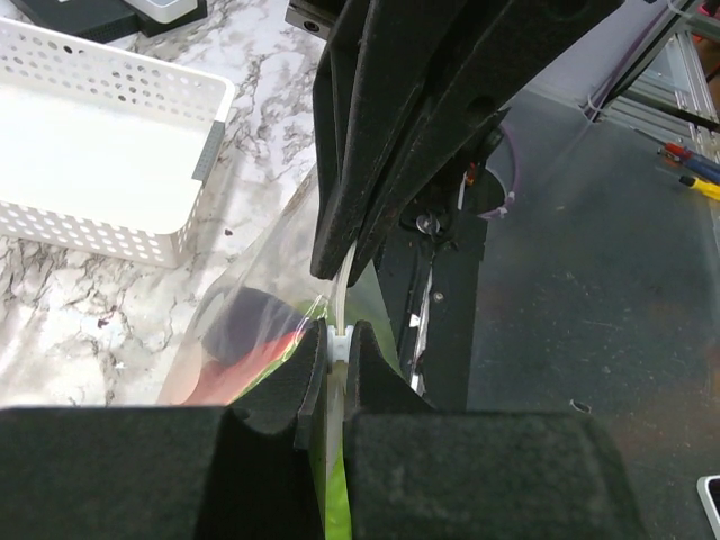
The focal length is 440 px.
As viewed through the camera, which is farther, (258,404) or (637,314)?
(637,314)

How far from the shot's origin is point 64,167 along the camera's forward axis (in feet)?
1.54

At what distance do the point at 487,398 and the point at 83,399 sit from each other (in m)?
0.38

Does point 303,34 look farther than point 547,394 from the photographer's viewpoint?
Yes

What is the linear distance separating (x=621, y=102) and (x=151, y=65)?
2.558 ft

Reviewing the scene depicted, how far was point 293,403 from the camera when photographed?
0.271ft

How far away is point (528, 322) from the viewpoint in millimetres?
525

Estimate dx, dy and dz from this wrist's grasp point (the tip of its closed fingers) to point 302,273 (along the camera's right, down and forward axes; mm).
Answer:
(-19, -19, 34)

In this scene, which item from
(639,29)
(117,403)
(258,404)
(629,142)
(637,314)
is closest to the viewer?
(258,404)

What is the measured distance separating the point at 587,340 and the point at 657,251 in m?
0.22

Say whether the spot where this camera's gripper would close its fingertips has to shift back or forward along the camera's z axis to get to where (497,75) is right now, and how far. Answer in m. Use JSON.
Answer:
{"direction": "back", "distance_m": 0.037}

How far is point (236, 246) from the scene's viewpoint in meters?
0.48

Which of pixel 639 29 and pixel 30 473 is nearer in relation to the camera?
pixel 30 473

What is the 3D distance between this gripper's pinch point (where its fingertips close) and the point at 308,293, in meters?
0.03

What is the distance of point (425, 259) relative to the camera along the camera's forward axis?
0.53 meters

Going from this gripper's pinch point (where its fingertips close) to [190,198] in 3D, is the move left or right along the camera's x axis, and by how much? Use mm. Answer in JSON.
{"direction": "left", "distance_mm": 149}

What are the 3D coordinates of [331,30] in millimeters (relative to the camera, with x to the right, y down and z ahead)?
(-11, -83, 148)

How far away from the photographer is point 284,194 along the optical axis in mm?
526

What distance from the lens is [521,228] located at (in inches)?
23.34

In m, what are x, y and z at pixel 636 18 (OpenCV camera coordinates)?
(0.401, -0.378, 0.642)

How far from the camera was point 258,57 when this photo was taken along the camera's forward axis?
626 millimetres

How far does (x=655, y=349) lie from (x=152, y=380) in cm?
58.3

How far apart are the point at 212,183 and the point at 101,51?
17.2 cm

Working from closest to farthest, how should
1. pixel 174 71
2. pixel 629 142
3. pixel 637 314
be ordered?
pixel 174 71 < pixel 637 314 < pixel 629 142

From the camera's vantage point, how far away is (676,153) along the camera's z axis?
73.9cm

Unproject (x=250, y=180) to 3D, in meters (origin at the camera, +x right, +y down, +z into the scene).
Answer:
(-0.135, -0.113, 0.524)

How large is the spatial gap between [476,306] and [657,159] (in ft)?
1.61
